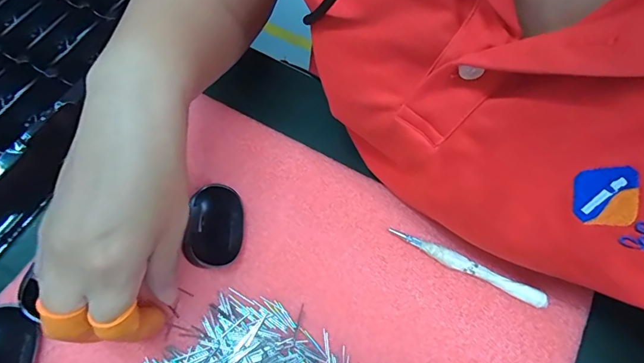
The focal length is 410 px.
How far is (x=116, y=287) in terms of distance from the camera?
0.21 metres

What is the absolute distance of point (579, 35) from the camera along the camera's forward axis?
0.15 m

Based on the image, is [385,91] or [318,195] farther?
[318,195]

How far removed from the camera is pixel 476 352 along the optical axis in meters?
0.26

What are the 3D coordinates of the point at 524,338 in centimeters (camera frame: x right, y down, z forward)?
(13.1, 10.1, 25.8)

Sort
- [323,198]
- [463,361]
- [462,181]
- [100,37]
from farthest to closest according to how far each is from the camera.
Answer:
[100,37], [323,198], [463,361], [462,181]

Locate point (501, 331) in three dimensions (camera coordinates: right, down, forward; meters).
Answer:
(0.117, 0.097, 0.261)

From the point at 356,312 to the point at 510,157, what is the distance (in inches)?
5.67

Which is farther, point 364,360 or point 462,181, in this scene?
point 364,360

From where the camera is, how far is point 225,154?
330mm

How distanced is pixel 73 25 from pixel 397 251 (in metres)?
0.34

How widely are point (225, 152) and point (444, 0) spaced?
0.684 feet

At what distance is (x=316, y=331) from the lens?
0.27 metres

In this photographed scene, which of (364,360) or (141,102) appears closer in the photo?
(141,102)

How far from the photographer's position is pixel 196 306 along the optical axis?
282 millimetres

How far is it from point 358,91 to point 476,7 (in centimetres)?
7.7

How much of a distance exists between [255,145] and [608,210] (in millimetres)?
245

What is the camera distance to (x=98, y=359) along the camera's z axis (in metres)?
0.27

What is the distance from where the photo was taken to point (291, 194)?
12.27 inches

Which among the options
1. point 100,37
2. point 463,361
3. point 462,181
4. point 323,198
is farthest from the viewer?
point 100,37

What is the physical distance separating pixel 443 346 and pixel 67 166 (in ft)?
0.80

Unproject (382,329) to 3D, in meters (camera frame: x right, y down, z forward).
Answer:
(0.040, 0.096, 0.267)

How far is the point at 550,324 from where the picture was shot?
0.854 feet
